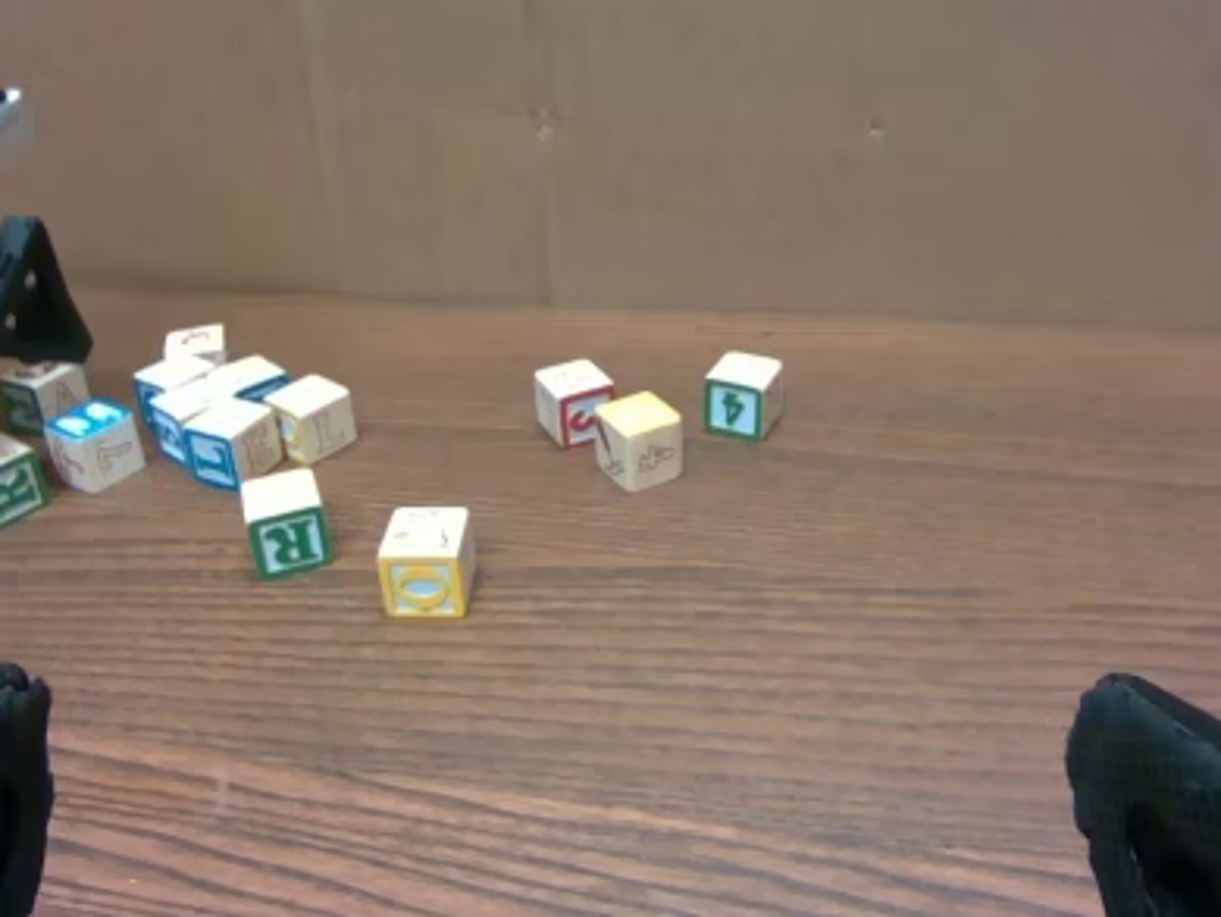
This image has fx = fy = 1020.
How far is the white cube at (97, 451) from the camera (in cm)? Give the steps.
Physical size ≈ 4.0 cm
Edge pixels: (76, 408), (114, 484)
Size in the image = √((114 − 76)² + (484 − 408)²) = 85 px
Depth = focal length × physical size ÷ size in the image = 1020 × 4.0 ÷ 85 = 48.0 cm
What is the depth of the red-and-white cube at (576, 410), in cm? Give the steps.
Physical size ≈ 4.0 cm
Edge pixels: (576, 361), (576, 442)
Size in the image = 442 − 361 = 81 px
Depth = focal length × physical size ÷ size in the image = 1020 × 4.0 ÷ 81 = 50.4 cm
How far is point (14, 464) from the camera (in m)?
0.454
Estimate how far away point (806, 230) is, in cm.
59.7
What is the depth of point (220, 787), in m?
0.316
